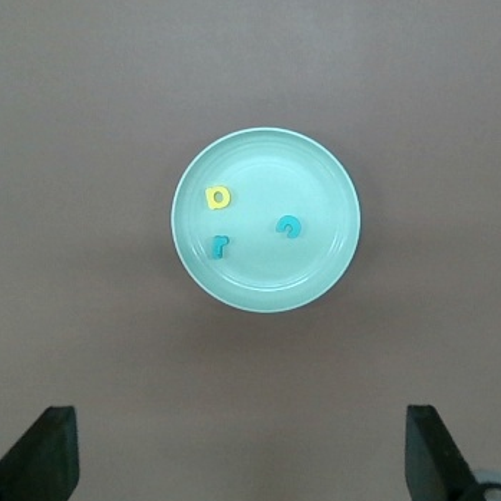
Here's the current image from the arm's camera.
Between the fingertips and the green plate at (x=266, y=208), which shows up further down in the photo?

the fingertips

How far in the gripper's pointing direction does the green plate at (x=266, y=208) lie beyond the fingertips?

44.1 cm

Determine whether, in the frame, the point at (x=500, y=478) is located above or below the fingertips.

below

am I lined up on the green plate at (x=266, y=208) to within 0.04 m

yep

